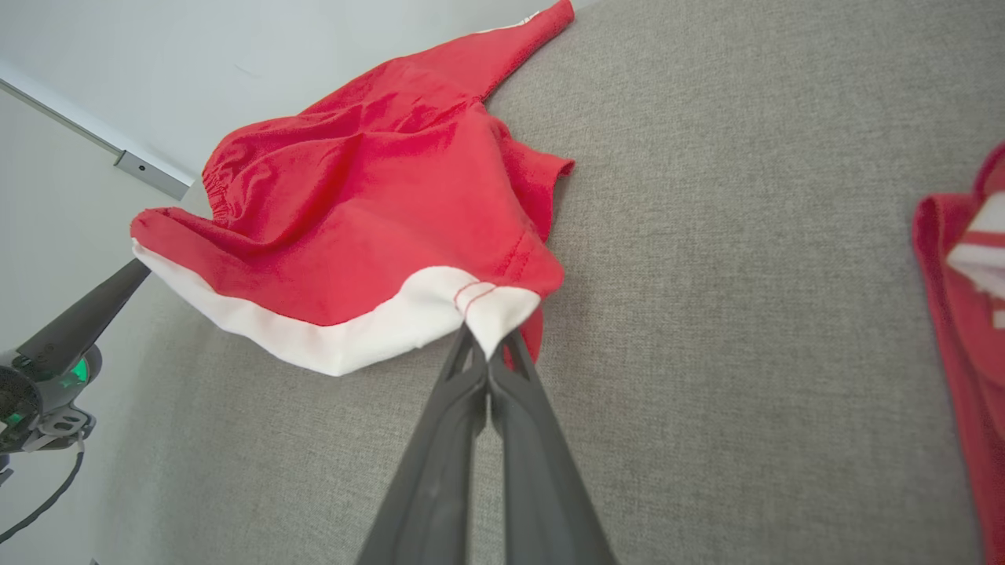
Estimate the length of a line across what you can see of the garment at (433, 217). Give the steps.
Actual size: about 20.2 cm
Edge pixels: (191, 303), (571, 169)
Size in pixels = sqrt((571 - 191)^2 + (303 - 169)^2) = 403 px
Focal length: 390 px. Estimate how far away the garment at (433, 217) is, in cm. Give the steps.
Distance from the camera = focal length * actual size / size in pixels = 390 * 20.2 / 403 = 19.5 cm
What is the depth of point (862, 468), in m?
0.095
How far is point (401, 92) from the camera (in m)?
0.256
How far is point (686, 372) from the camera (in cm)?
12.2
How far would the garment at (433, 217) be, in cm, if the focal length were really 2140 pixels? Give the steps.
Distance from the camera = focal length * actual size / size in pixels = 2140 * 20.2 / 403 = 107.3 cm
